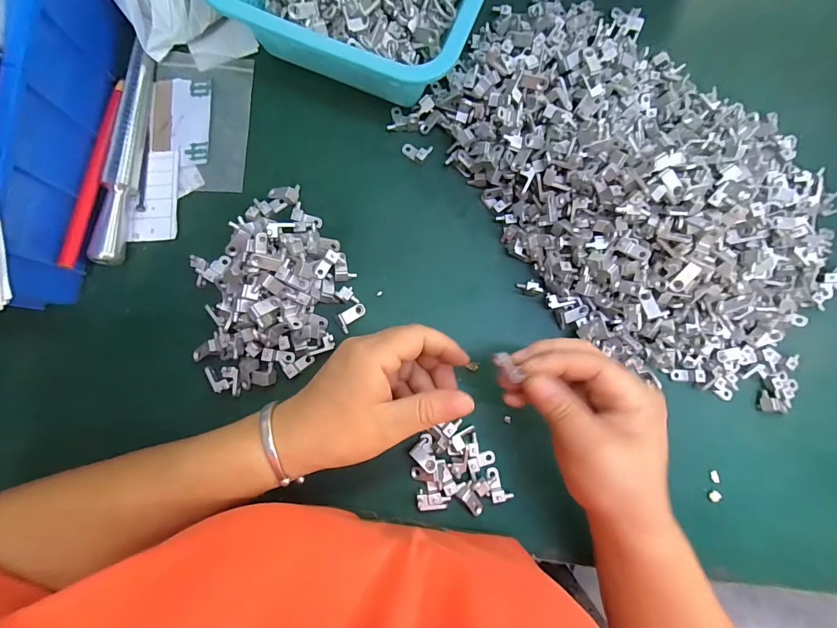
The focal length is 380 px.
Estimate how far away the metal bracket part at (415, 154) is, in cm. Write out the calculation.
Edge pixels: (401, 147), (432, 151)
True span: about 2.6 cm
Apparent span = sqrt((432 - 401)^2 + (151 - 147)^2) = 31 px
Depth = focal length * true span / apparent span = 380 * 2.6 / 31 = 31.9 cm
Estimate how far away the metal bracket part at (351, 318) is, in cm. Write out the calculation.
Edge pixels: (340, 325), (366, 310)
True span: about 2.4 cm
Apparent span = sqrt((366 - 340)^2 + (325 - 310)^2) = 30 px
Depth = focal length * true span / apparent span = 380 * 2.4 / 30 = 30.4 cm
